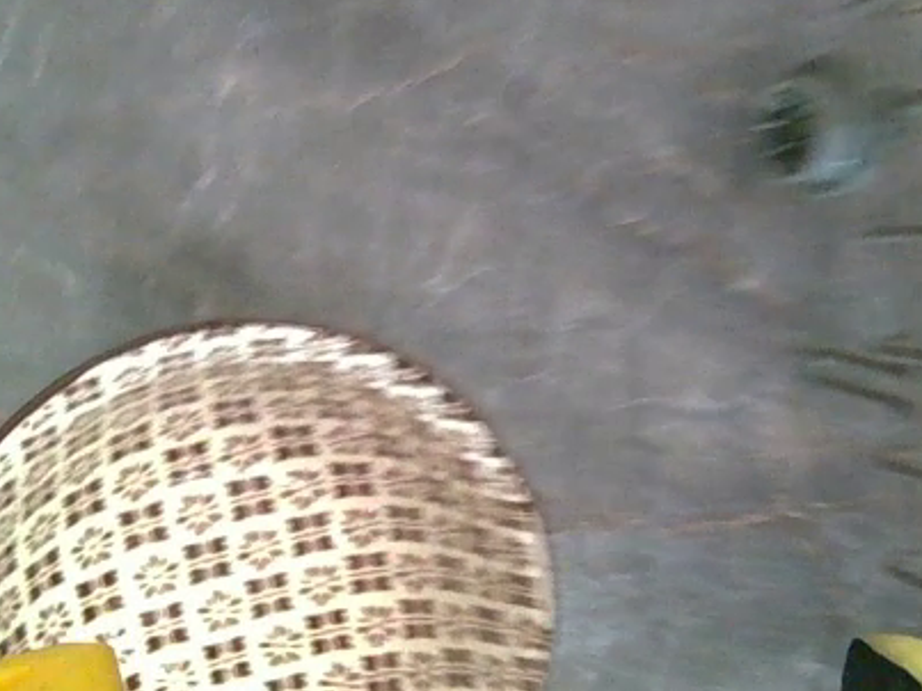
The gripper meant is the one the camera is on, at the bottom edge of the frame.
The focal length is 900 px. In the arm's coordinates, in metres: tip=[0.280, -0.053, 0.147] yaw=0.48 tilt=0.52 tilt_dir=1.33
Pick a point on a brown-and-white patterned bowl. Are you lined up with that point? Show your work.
Brown-and-white patterned bowl: at (298, 536)
Spot straight below the gripper: (302, 477)
Error right in the picture ≈ -0.002 m
Error up in the picture ≈ -0.014 m
Picture right, in the arm's axes = (cos(yaw), sin(yaw)) = (cos(0.48), sin(0.48)) = (0.887, 0.462)
Picture up, in the arm's axes = (-sin(yaw), cos(yaw)) = (-0.462, 0.887)
Move = error right * picture right + error up * picture up = -0.002 * (0.887, 0.462) + (-0.014) * (-0.462, 0.887) = (0.005, -0.013) m
Goal = tip + move = (0.280, -0.053) + (0.005, -0.013) = (0.285, -0.066) m
Distance to move = sqrt(0.005^2 + (-0.013)^2) = 0.014 m
Lined up (within 0.02 m)? 0.014 < 0.02, so yes
